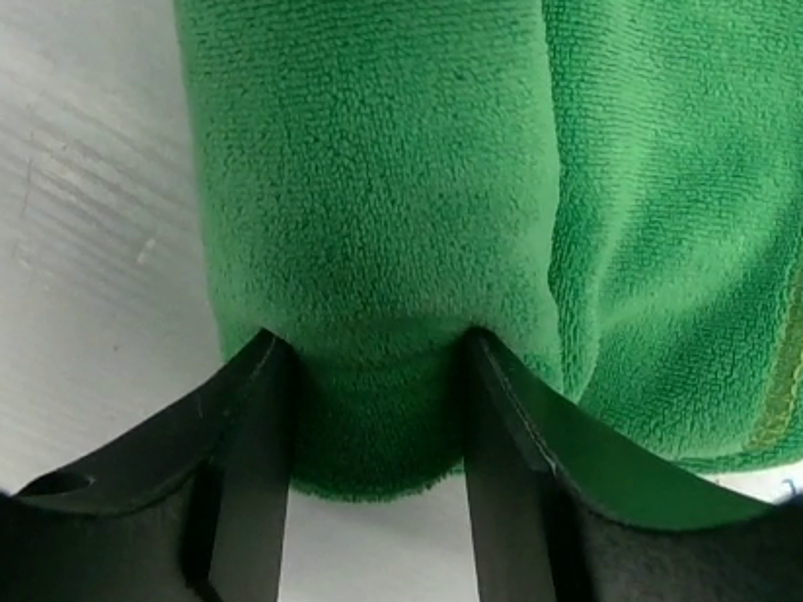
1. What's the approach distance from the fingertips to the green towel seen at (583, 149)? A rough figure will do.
2 cm
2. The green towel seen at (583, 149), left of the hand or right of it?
right
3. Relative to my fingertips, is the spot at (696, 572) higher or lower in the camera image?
lower
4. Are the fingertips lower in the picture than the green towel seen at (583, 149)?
yes
